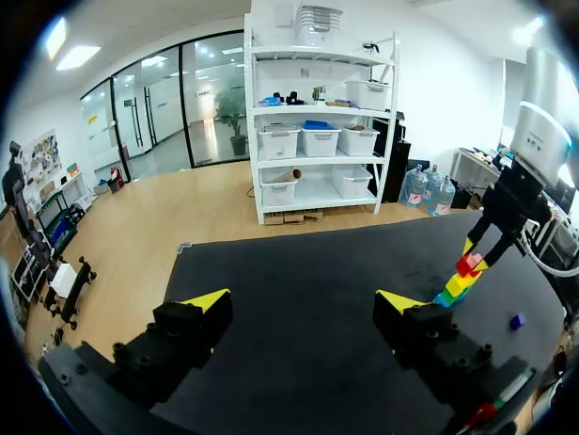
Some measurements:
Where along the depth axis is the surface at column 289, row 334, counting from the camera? 0.3 m.
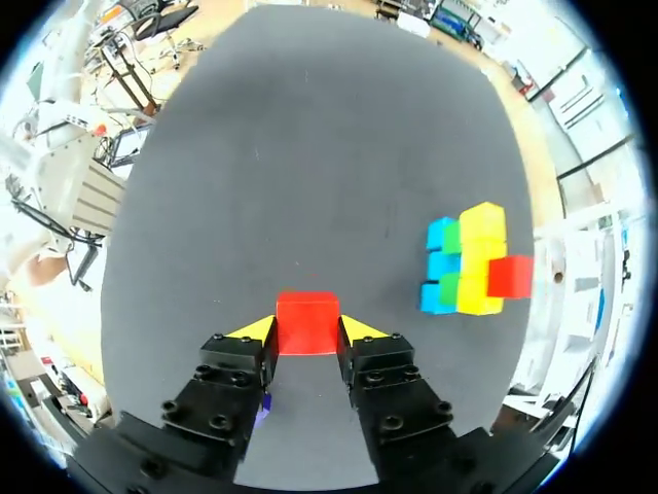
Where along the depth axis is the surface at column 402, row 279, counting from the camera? 0.2 m.
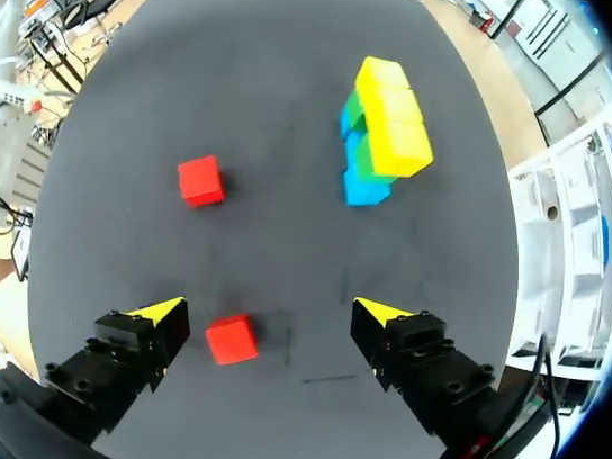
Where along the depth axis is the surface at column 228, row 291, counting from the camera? 0.2 m.
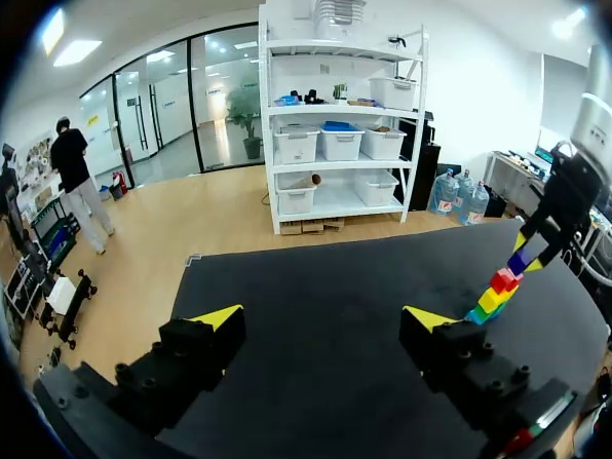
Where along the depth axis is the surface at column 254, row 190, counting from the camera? 2.4 m.
